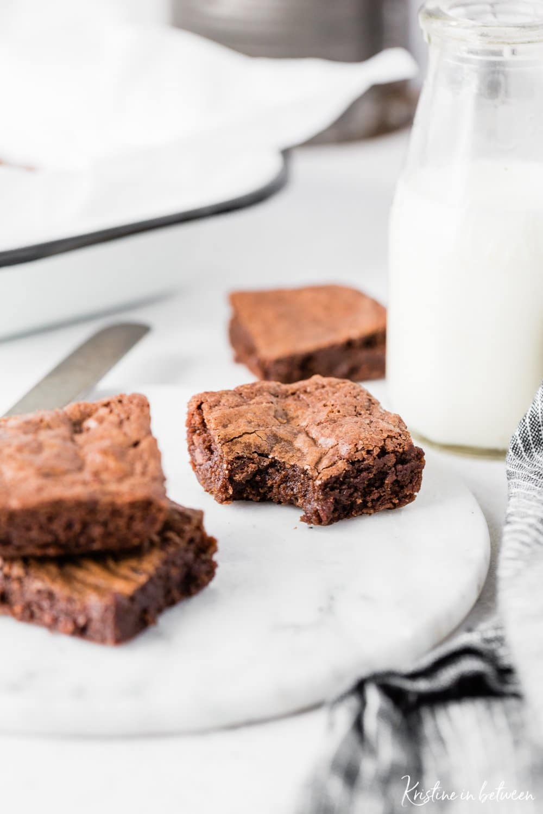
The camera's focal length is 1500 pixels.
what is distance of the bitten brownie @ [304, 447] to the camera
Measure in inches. About 17.7 inches.
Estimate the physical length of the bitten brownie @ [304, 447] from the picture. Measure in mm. close to 72 millimetres
